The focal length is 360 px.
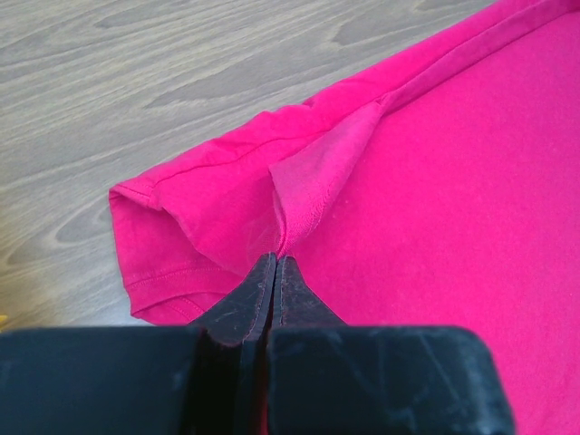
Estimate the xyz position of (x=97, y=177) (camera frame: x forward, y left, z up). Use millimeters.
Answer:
(282, 157, 36)

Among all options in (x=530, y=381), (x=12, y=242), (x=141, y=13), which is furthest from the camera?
(x=141, y=13)

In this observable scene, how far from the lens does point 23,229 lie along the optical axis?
10.42 inches

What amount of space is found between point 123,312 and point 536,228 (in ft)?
1.186

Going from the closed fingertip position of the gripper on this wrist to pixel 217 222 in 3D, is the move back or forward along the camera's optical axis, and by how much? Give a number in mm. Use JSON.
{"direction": "forward", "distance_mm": 113}

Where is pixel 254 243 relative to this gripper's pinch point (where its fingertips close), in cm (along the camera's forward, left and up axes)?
(11.5, 2.3, 0.1)

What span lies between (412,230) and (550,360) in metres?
0.158

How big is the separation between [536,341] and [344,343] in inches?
13.59

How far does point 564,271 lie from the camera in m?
0.318

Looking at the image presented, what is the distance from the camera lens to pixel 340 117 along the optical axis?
31.2 cm

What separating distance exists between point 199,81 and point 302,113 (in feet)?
0.323

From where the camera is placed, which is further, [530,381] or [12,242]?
[530,381]

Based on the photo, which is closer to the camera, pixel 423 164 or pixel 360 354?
pixel 360 354

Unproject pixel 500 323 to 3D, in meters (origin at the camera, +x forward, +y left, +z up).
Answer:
(0.297, -0.176, -0.086)

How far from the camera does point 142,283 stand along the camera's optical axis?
0.840ft

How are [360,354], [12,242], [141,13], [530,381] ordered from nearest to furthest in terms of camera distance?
1. [360,354]
2. [12,242]
3. [530,381]
4. [141,13]

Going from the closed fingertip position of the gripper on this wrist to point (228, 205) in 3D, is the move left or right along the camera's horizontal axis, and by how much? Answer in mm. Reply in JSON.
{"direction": "left", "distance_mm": 42}

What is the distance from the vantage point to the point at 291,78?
331 millimetres

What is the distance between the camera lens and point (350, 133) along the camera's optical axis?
0.959 ft

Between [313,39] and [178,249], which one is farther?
[313,39]

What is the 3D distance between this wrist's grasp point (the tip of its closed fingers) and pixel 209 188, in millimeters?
138

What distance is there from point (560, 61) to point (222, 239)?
408 mm

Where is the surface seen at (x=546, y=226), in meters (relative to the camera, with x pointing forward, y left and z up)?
(0.326, -0.236, -0.003)

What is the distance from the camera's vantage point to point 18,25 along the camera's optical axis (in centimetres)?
30.6

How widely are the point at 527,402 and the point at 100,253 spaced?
14.14 inches

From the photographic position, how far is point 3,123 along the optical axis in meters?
0.283

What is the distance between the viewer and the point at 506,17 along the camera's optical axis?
1.227ft
